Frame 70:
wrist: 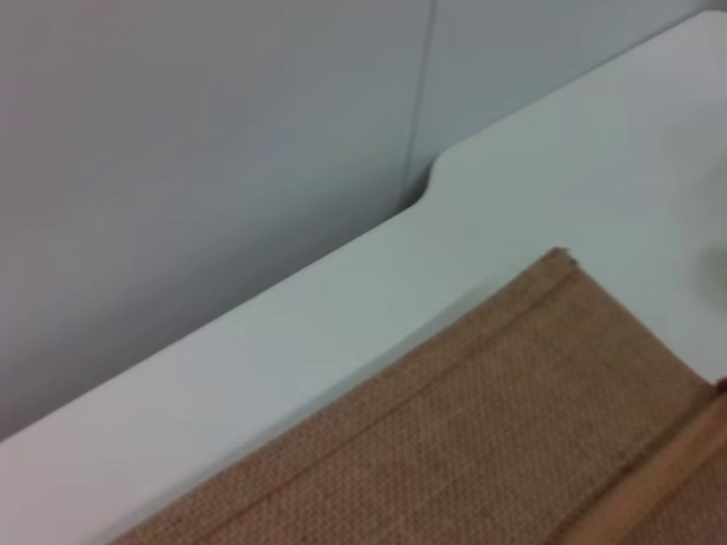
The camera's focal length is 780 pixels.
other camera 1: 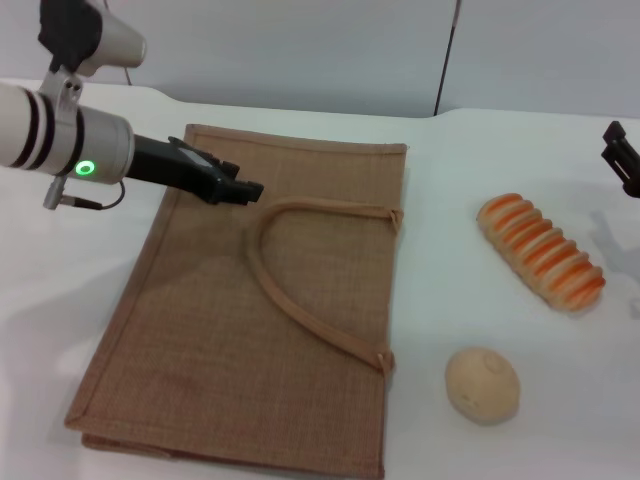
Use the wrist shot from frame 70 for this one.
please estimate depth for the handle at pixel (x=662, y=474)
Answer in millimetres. 297
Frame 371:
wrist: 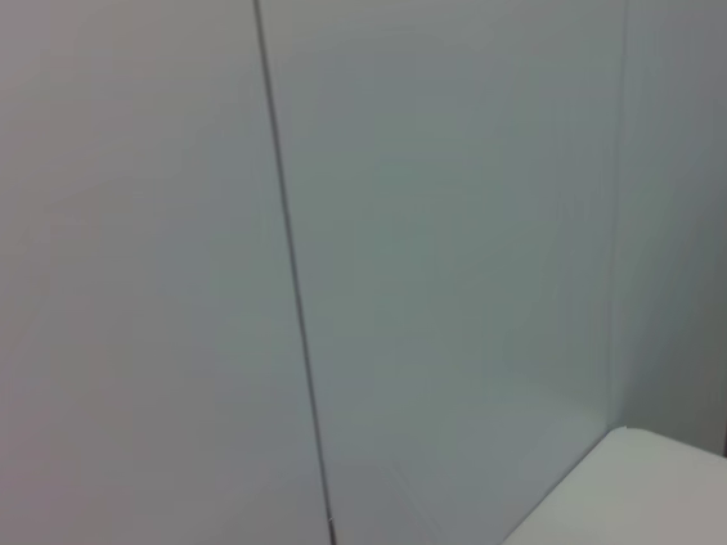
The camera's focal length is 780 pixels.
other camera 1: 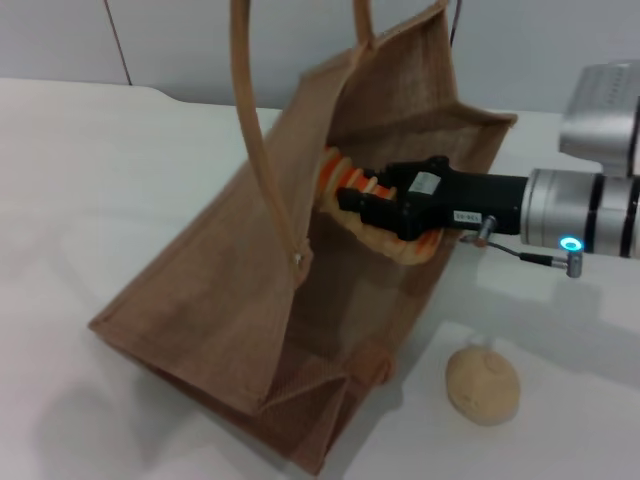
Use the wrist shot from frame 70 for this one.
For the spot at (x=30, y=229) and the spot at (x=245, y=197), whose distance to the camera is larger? spot at (x=245, y=197)
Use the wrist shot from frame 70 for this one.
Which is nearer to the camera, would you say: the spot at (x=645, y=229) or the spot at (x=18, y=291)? spot at (x=18, y=291)
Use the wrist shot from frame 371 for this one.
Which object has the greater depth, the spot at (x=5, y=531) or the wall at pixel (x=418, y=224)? wall at pixel (x=418, y=224)
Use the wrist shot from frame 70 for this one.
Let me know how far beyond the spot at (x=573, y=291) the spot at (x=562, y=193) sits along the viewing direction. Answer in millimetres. 83
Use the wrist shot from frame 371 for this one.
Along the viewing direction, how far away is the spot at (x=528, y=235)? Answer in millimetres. 607
